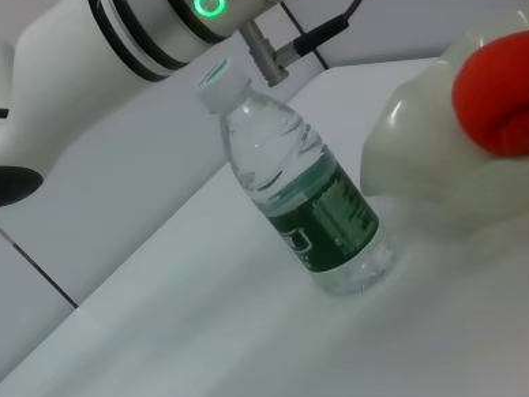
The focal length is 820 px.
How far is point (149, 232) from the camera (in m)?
0.970
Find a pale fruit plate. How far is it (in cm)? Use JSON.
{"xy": [413, 158], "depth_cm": 59.7}
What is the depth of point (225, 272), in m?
0.747
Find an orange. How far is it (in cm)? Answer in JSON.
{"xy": [522, 90], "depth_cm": 53.3}
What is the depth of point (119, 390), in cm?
71.2
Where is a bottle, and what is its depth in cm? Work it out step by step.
Position in the image: (311, 199)
Opposite edges: (211, 70), (372, 284)
Span in pixels = sqrt((372 - 211)^2 + (284 - 70)^2) = 268 px
Physical span: about 18.1 cm
Depth = focal length * physical span / span in pixels = 820 * 18.1 / 268 = 55.4 cm
